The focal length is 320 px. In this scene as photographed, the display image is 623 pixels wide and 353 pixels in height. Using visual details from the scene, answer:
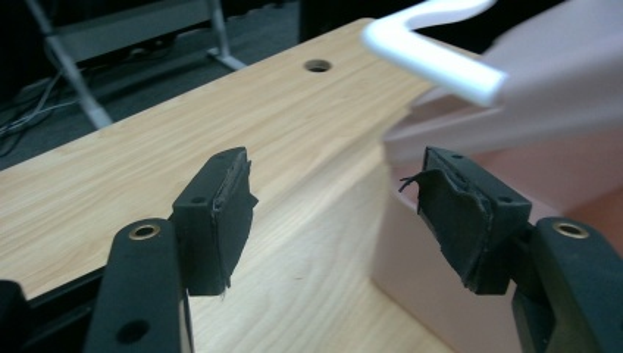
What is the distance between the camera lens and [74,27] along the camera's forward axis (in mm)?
1328

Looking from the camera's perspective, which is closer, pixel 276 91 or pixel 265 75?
pixel 276 91

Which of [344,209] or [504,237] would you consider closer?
[504,237]

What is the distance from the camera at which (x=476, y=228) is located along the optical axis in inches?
3.07

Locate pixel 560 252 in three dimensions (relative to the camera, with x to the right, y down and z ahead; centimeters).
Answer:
(4.9, 1.5, 6.2)

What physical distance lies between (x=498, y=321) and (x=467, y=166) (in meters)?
0.16

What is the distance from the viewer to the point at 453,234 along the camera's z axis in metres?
0.09

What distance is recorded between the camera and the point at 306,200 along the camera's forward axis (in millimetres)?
355

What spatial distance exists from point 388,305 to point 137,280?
0.842 ft

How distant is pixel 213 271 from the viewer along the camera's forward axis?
0.262ft

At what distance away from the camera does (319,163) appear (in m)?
0.40

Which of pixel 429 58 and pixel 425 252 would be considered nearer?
pixel 429 58

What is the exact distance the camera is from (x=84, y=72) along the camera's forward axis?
1758mm

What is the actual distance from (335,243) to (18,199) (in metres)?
0.35

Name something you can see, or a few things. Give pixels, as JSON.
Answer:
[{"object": "lid", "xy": [559, 81]}]

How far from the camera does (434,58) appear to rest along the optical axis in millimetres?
144

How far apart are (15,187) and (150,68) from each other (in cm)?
169.7

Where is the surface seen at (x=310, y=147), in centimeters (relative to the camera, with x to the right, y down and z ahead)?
(-0.1, -3.8, 41.5)
